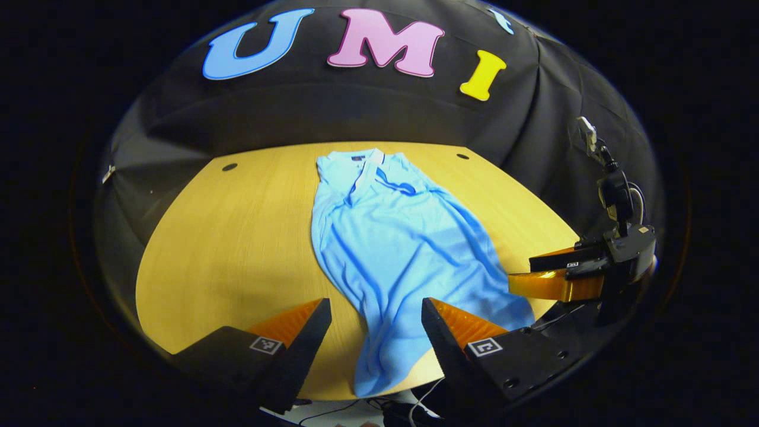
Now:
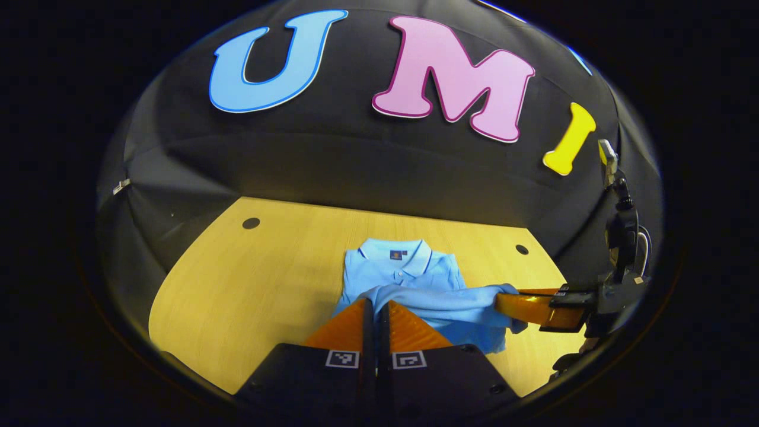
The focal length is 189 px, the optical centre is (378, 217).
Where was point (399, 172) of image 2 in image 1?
[348, 104]
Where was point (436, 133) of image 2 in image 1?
[372, 74]
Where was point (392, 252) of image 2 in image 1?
[353, 157]
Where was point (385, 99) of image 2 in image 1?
[336, 58]
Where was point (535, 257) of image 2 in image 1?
[477, 162]
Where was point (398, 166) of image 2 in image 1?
[347, 100]
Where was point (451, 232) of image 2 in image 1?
[397, 146]
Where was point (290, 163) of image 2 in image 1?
[266, 110]
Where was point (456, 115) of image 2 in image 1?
[384, 62]
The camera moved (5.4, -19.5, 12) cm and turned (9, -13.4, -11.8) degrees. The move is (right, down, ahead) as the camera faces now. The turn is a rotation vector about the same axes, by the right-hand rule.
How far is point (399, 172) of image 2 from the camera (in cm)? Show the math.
Same point in image 1: (348, 104)
Lens distortion: too large to triangulate
Estimated depth ≈ 41.8 cm
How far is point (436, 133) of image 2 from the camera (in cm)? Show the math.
Same point in image 1: (372, 74)
Lens distortion: too large to triangulate
Estimated depth ≈ 33.9 cm
